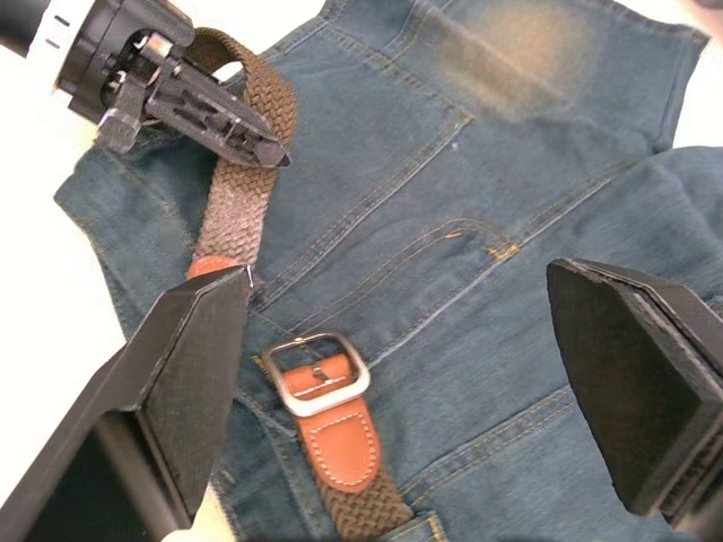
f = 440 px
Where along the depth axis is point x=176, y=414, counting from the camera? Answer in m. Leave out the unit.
0.066

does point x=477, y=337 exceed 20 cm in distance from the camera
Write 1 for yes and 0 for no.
1

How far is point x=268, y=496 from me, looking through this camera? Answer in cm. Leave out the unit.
18.6

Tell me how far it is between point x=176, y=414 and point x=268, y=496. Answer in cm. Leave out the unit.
14.2

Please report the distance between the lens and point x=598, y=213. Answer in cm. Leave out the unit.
29.6

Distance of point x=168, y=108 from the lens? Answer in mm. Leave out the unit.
201

